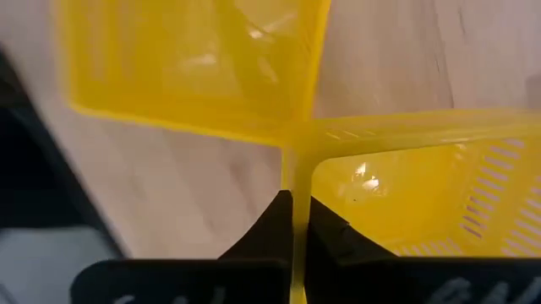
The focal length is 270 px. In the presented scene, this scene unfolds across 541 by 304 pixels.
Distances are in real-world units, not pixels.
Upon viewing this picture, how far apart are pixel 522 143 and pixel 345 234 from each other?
0.508 feet

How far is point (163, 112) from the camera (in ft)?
0.768

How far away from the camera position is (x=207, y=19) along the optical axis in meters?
0.210

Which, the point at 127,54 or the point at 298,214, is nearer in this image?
the point at 298,214

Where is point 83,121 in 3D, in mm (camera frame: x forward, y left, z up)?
(250, 171, 30)

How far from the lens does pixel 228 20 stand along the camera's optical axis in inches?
8.21

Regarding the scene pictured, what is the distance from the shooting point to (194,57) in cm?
22.0

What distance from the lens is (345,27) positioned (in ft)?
0.648

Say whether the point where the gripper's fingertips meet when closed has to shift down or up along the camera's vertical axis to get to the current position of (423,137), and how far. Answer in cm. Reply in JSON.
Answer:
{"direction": "up", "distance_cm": 2.3}

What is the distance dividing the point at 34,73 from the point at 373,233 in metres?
0.313

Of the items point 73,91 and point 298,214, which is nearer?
point 298,214

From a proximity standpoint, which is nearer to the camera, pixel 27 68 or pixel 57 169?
pixel 27 68

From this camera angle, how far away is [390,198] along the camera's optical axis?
0.187 m

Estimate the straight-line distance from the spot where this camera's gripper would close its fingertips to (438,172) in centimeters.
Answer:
13.0

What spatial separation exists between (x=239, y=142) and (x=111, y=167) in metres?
0.131

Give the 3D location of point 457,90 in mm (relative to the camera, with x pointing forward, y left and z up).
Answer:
(203, -141, 47)

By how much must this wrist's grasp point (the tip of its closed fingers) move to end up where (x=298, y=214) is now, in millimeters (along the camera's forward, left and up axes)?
(-29, 2, 1)

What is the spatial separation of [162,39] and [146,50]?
0.66 inches

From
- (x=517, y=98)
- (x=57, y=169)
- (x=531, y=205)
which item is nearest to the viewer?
(x=531, y=205)

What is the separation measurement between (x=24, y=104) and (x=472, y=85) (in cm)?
37.7

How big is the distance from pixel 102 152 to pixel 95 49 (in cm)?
9.3

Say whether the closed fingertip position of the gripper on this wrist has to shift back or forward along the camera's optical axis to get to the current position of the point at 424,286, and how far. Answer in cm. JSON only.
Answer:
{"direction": "back", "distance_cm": 7.4}

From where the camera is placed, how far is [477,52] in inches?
7.60

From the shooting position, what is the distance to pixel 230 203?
263 mm

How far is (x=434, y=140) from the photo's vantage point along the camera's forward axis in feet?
0.271

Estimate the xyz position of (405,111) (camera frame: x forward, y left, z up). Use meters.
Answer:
(0.210, -0.105, 0.033)

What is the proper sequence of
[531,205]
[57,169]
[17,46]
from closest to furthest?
[531,205] → [17,46] → [57,169]
